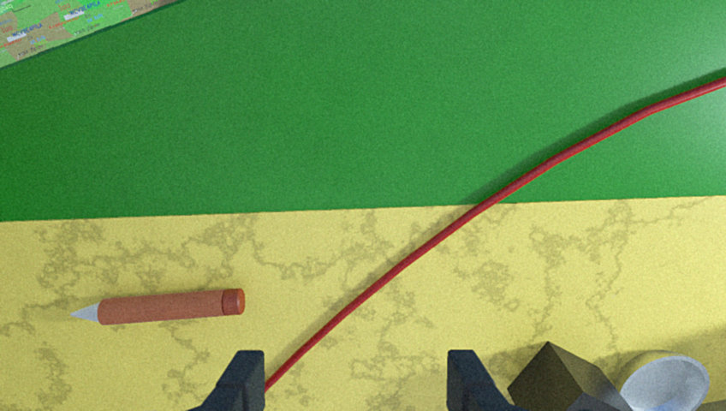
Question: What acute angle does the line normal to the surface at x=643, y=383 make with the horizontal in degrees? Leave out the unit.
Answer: 90

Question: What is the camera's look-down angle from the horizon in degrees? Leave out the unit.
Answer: 70

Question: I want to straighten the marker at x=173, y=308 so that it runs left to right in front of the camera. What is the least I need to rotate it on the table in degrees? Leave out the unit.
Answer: 4

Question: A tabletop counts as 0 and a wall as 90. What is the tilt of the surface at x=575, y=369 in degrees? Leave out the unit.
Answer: 90

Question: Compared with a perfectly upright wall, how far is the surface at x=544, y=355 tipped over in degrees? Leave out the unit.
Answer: 0

